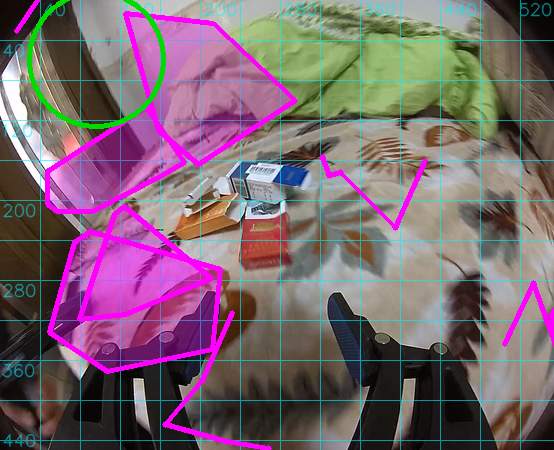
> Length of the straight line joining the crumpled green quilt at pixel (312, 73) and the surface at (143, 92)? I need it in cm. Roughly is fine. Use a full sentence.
In the real scene, the crumpled green quilt at pixel (312, 73) and the surface at (143, 92) are separated by 93 cm, point to point.
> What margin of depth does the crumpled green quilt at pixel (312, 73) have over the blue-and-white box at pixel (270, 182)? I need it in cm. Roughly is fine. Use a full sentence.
Measured from the camera, the crumpled green quilt at pixel (312, 73) sits behind the blue-and-white box at pixel (270, 182) by 13 cm.
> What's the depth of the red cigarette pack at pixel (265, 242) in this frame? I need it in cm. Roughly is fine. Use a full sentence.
The camera sees the red cigarette pack at pixel (265, 242) at a depth of 23 cm.
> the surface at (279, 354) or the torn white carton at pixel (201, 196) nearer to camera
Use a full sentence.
Of the surface at (279, 354) and the torn white carton at pixel (201, 196), the shallower in depth is the surface at (279, 354).
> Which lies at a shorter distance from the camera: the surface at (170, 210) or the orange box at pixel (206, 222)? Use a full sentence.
Of the surface at (170, 210) and the orange box at pixel (206, 222), the one in front from the camera's view is the orange box at pixel (206, 222).
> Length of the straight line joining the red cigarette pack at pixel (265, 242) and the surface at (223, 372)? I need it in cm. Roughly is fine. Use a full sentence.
Taking depth into account, the red cigarette pack at pixel (265, 242) and the surface at (223, 372) are 14 cm apart.
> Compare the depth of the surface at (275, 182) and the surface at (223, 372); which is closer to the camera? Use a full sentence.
From the camera's viewpoint, the closer of the surface at (275, 182) and the surface at (223, 372) is the surface at (223, 372).
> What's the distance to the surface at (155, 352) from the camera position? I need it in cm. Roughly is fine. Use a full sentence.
The surface at (155, 352) lies at roughly 6 cm from the camera.
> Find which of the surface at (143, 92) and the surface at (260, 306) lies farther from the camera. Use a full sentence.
Of the surface at (143, 92) and the surface at (260, 306), the one sitting further away is the surface at (143, 92).
